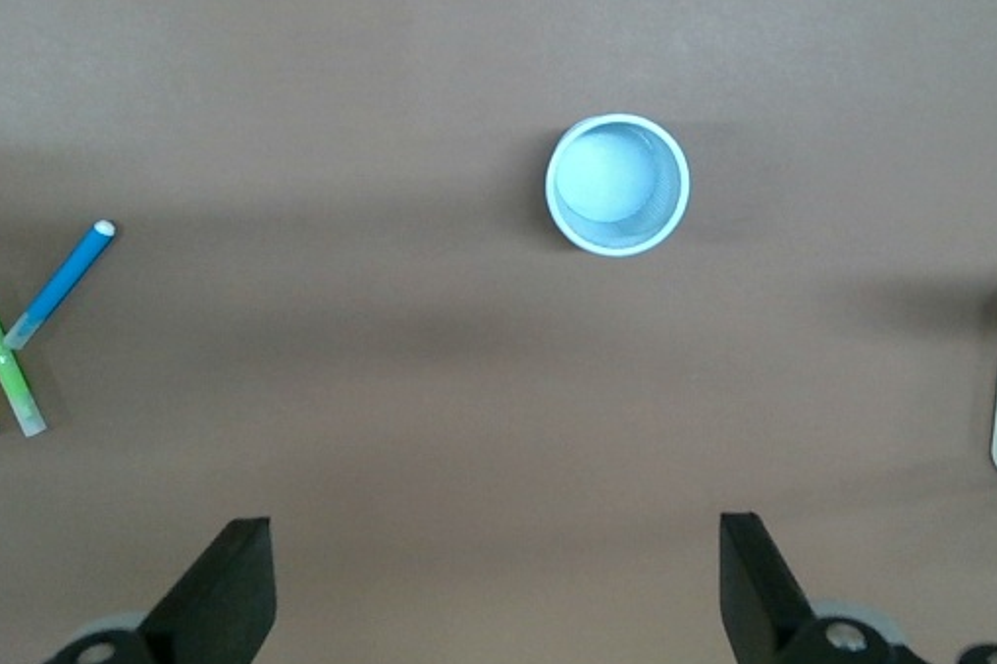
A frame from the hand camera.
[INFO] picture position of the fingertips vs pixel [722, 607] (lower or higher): Higher.
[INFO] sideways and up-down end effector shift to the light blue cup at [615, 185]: Right: 0.065 m, up: 0.062 m.
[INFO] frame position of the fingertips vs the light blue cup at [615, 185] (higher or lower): Lower.
